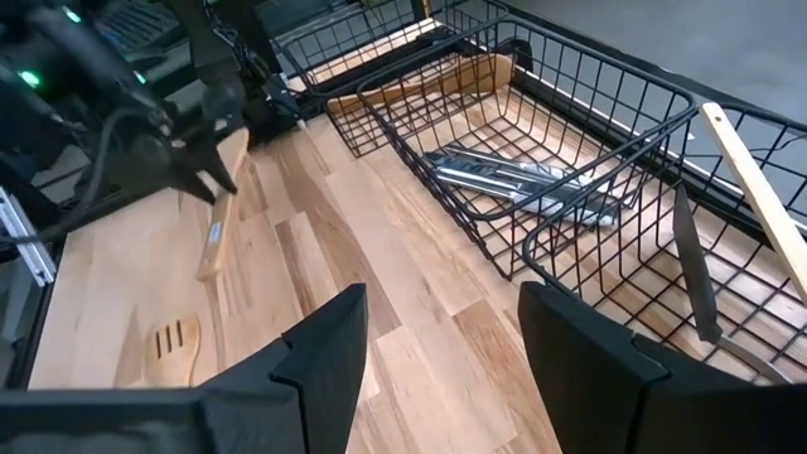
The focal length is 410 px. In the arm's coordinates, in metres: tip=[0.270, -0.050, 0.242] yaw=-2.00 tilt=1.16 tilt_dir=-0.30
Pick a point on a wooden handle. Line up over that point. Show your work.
Wooden handle: pixel (783, 233)
Where the gripper would land: below the picture
Gap right in the picture: about 0.193 m
Gap up in the picture: about 0.116 m
Picture right, in the arm's axes = (cos(yaw), sin(yaw)) = (cos(-2.00), sin(-2.00)) = (-0.416, -0.909)
Picture up, in the arm's axes = (-sin(yaw), cos(yaw)) = (0.909, -0.416)
Move = gap right * picture right + gap up * picture up = 0.193 * (-0.416, -0.909) + 0.116 * (0.909, -0.416) = (0.025, -0.224) m
Target = tip + move = (0.270, -0.050) + (0.025, -0.224) = (0.295, -0.274) m
Length of the move = sqrt(0.025^2 + (-0.224)^2) = 0.225 m
Already lined up (within 0.02 m)? 0.225 >= 0.02, so no
